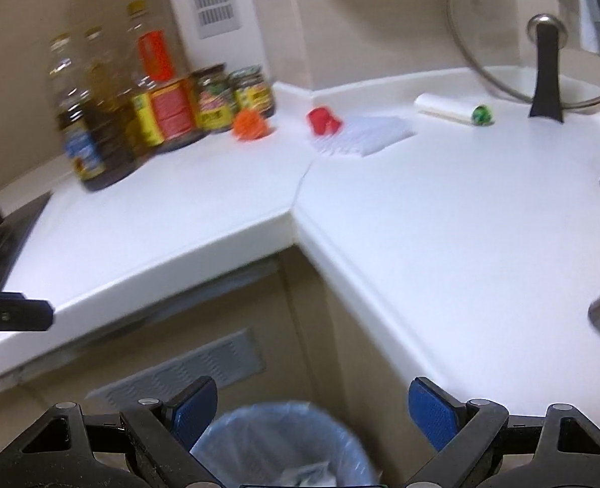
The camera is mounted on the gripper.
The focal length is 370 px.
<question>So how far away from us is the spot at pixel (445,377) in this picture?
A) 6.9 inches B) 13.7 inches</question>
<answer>A)</answer>
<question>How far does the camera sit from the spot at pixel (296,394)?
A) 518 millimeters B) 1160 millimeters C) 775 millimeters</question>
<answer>A)</answer>
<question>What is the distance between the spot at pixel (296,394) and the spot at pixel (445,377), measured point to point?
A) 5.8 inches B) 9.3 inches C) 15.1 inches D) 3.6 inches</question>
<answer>C)</answer>
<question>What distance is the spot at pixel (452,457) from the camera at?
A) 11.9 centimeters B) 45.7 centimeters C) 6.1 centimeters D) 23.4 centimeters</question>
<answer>C)</answer>
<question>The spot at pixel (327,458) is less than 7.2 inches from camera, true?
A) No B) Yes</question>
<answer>A)</answer>
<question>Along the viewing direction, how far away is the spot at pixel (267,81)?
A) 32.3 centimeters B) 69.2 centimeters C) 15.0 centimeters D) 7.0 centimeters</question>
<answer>B)</answer>
